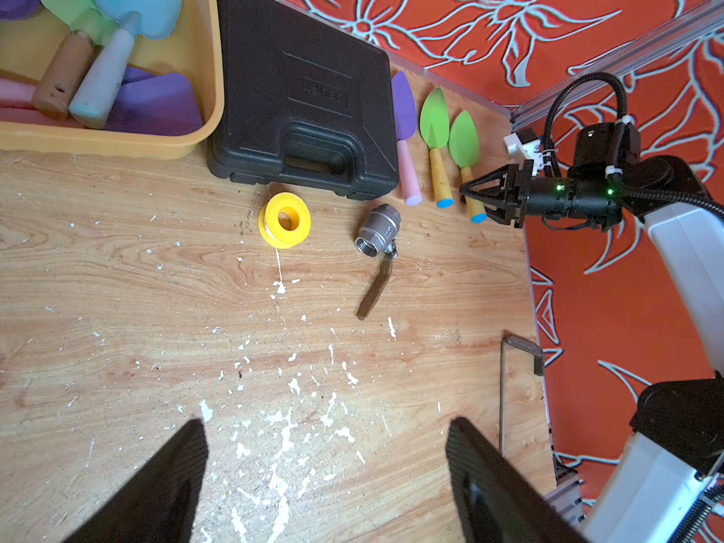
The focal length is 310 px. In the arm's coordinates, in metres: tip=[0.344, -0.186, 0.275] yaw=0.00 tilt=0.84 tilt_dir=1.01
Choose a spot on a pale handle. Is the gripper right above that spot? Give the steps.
Pale handle: pixel (109, 75)
Where the gripper would land: (195, 364)
Error right in the image ≈ -0.098 m
Error up in the image ≈ 0.241 m
Image right, in the arm's axes = (cos(yaw), sin(yaw)) = (cos(0.00), sin(0.00)) = (1.000, 0.000)
Image up, in the arm's axes = (-sin(yaw), cos(yaw)) = (0.000, 1.000)
Move = error right × image right + error up × image up = -0.098 × (1.000, 0.000) + 0.241 × (0.000, 1.000) = (-0.098, 0.241) m
Goal = tip + move = (0.344, -0.186) + (-0.098, 0.241) = (0.246, 0.055) m
Distance to move = √((-0.098)² + 0.241²) = 0.260 m
Lined up (within 0.02 m)? 0.260 ≥ 0.02, so no
